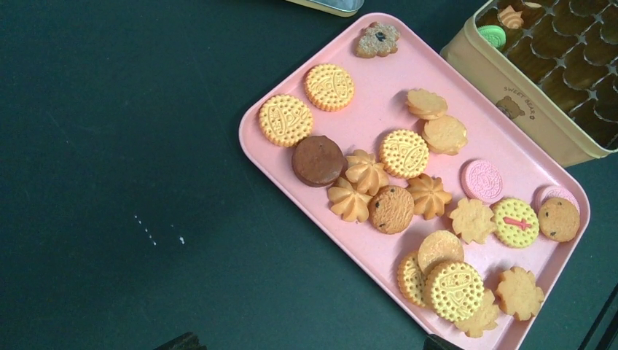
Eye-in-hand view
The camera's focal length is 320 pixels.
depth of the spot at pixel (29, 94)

261 mm

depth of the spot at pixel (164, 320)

235 mm

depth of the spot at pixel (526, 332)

265 mm

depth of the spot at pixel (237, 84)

294 mm

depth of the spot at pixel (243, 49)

305 mm

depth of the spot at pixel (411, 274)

262 mm

